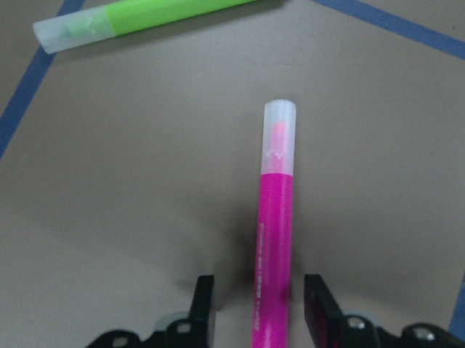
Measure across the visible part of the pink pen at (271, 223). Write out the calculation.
Physical span ≈ 1.6 cm
Edges: (257, 223), (291, 224)
Span in the image = √((291 - 257)² + (224 - 223)²) = 34 px
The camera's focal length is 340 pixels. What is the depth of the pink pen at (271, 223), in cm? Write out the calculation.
Depth = focal length · physical span / span in the image = 340 · 1.6 / 34 = 16.0 cm
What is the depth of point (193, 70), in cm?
17.5
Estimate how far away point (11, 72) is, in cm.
17.2
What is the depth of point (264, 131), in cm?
16.5
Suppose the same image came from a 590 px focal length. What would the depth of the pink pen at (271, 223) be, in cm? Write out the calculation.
Depth = focal length · physical span / span in the image = 590 · 1.6 / 34 = 27.8 cm
